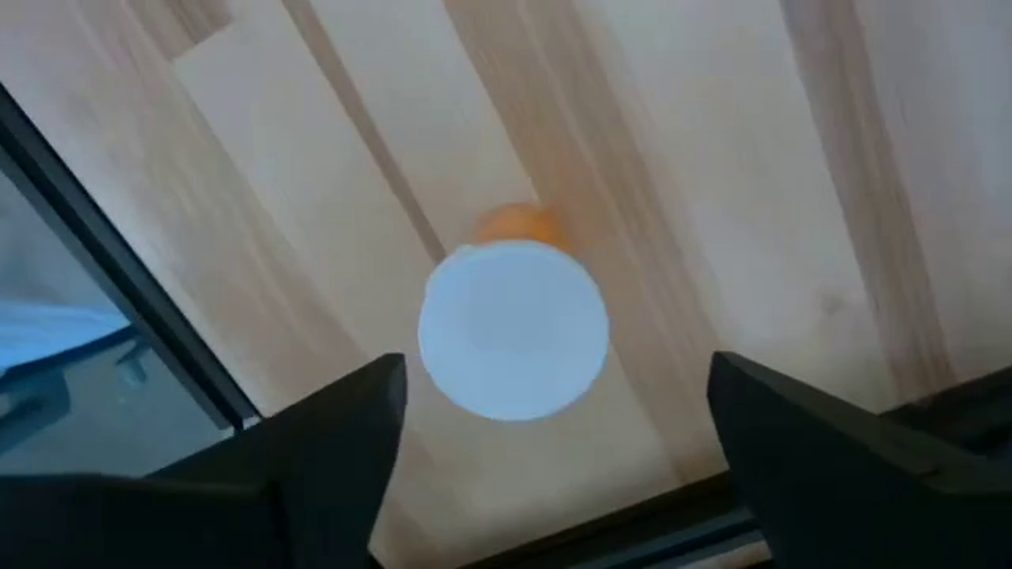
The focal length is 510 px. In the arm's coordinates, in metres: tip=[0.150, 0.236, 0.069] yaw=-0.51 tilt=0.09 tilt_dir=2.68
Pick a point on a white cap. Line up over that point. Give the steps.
White cap: at (514, 334)
Spot straight below the gripper: (562, 354)
Gap right in the image ≈ -0.011 m
Gap up in the image ≈ 0.004 m
Image right, in the arm's axes = (cos(yaw), sin(yaw)) = (cos(-0.51), sin(-0.51)) = (0.873, -0.488)
Image up, in the arm's axes = (-sin(yaw), cos(yaw)) = (0.488, 0.873)
Move = gap right × image right + gap up × image up = -0.011 × (0.873, -0.488) + 0.004 × (0.488, 0.873) = (-0.008, 0.009) m
New position = tip + move = (0.150, 0.236) + (-0.008, 0.009) = (0.142, 0.245) m
Distance to move = √((-0.008)² + 0.009²) = 0.012 m
Lined up to begin with (within 0.02 m)? 0.012 < 0.02, so yes
